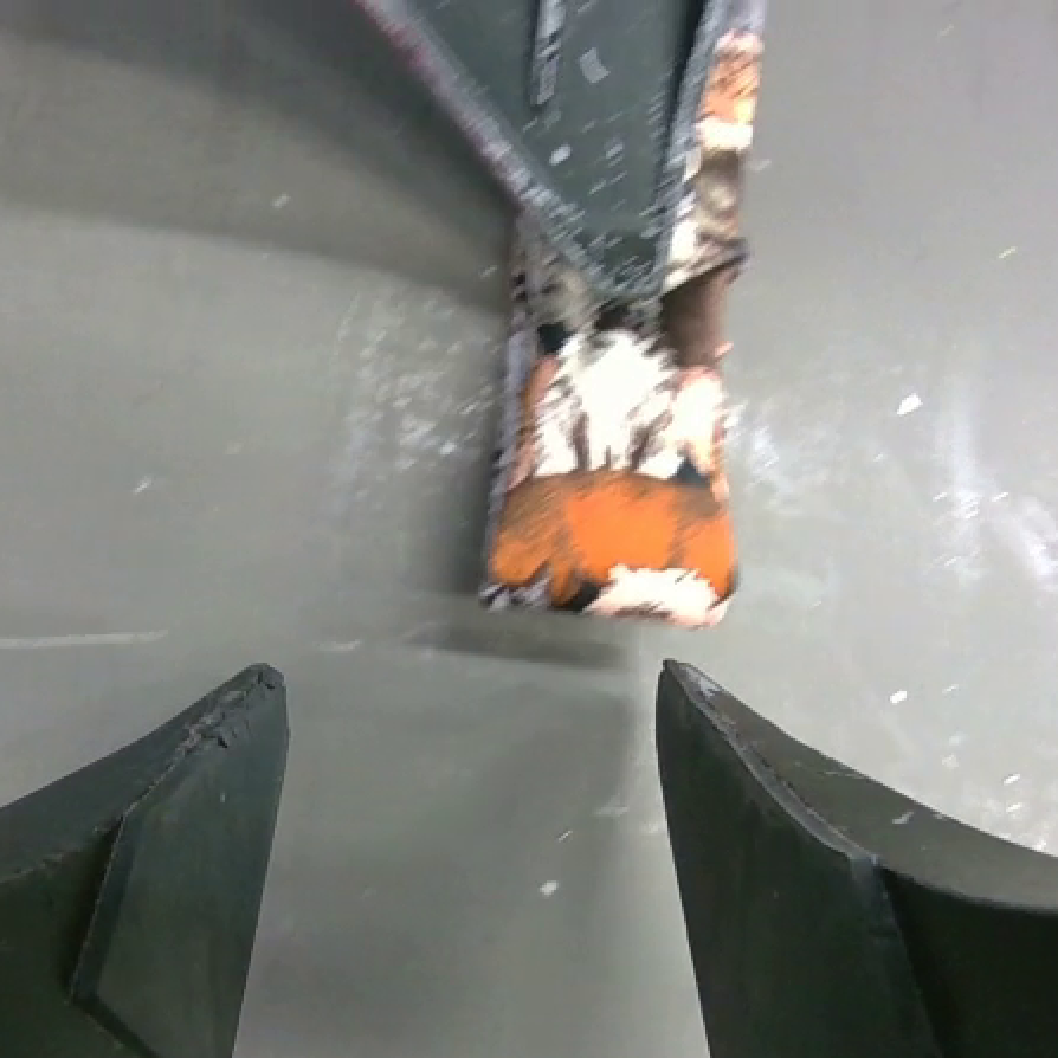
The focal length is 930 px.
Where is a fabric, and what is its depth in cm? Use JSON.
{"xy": [609, 510], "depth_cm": 13.3}
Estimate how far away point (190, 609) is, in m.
0.153
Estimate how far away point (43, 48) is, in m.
0.157
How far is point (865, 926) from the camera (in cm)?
6.9
